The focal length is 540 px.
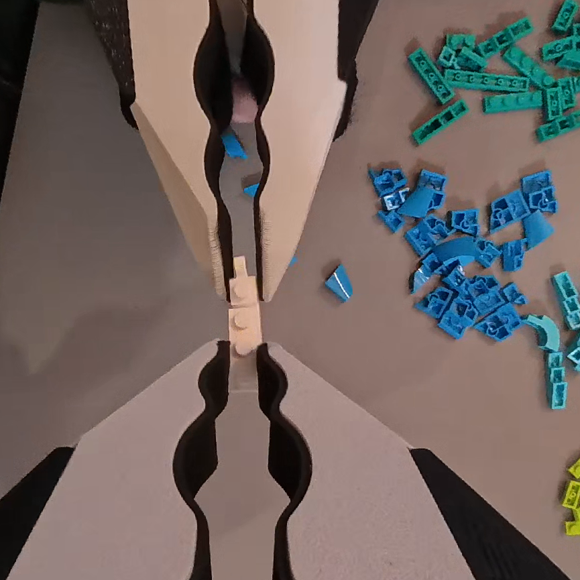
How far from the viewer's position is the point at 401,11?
1.122 ft

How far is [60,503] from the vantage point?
0.251ft

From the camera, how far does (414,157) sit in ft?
1.09

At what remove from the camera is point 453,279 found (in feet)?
1.06

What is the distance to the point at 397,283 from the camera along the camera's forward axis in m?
0.32

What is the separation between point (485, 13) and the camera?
0.35 metres

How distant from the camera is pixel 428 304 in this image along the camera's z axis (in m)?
0.32
